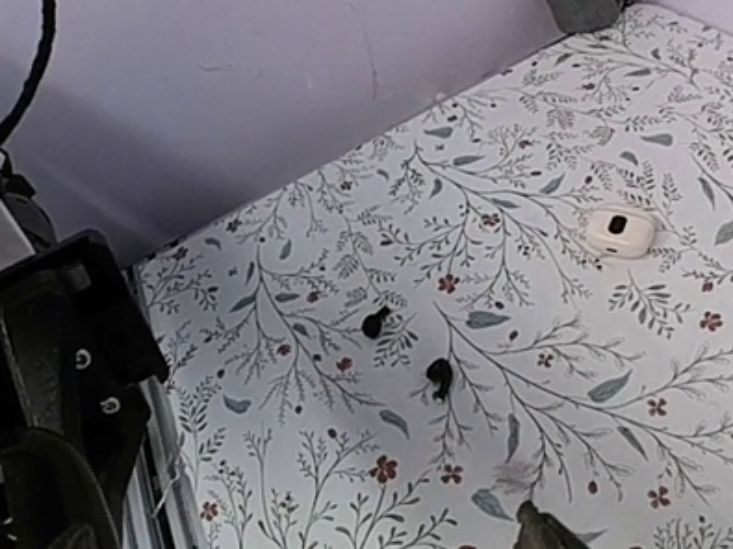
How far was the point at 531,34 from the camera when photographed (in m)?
0.774

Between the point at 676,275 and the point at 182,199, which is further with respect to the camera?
the point at 182,199

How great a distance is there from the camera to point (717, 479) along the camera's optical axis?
1.089ft

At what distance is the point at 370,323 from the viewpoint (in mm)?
490

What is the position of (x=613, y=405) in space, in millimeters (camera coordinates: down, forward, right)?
(86, 390, 162)

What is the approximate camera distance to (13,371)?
0.152 meters

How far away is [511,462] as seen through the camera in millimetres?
387

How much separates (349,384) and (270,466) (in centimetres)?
8.4

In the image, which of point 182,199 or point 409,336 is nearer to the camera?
point 409,336

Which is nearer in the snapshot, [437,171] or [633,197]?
[633,197]

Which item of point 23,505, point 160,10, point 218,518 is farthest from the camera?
point 160,10

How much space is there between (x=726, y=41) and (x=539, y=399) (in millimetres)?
490

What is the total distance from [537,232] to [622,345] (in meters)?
0.132

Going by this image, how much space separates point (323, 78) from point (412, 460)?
1.497 feet

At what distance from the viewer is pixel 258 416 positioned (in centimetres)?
46.9

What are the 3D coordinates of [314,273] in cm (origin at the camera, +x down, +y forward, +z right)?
(-0.1, 55.9, -4.6)

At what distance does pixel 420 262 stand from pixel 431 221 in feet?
0.164

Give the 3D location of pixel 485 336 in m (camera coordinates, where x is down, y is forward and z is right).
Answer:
(0.046, 0.459, 0.087)

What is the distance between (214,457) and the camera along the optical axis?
1.485 feet

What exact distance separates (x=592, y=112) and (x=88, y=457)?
565 mm

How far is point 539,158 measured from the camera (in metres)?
0.573

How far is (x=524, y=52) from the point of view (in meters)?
0.787

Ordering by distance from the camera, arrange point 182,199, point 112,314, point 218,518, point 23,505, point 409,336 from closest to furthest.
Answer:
point 23,505 < point 112,314 < point 218,518 < point 409,336 < point 182,199
